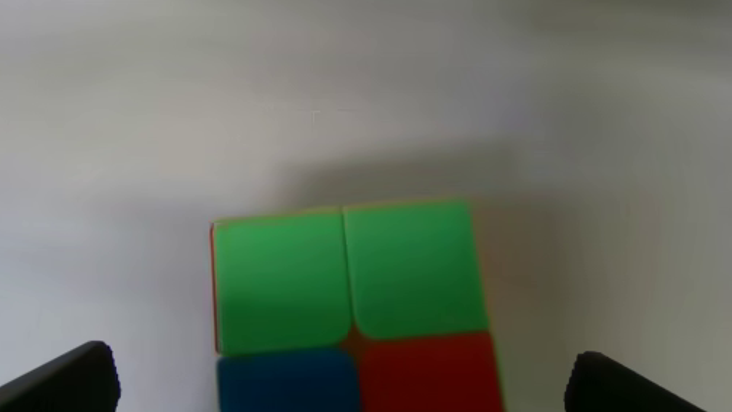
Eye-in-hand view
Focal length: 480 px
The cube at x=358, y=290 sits 0.10 m from the camera.
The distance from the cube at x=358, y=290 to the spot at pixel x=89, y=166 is 0.10 m.
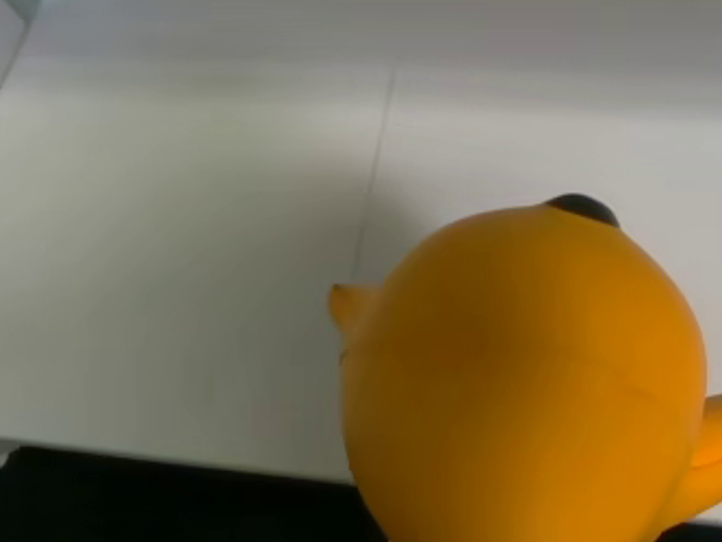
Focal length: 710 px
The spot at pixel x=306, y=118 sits 0.27 m from the camera.
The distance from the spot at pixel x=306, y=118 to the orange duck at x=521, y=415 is 0.22 m.
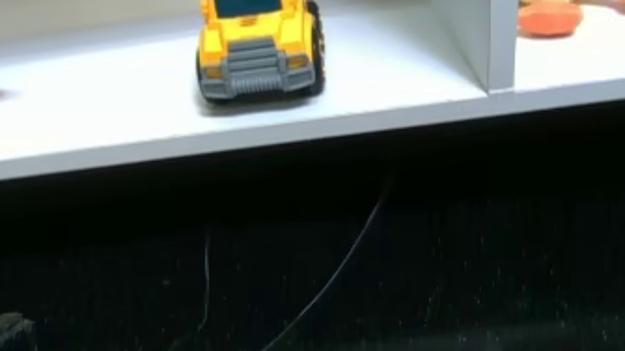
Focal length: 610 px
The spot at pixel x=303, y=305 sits 0.32 m from the camera.
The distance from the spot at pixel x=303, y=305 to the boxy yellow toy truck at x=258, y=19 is 0.15 m.
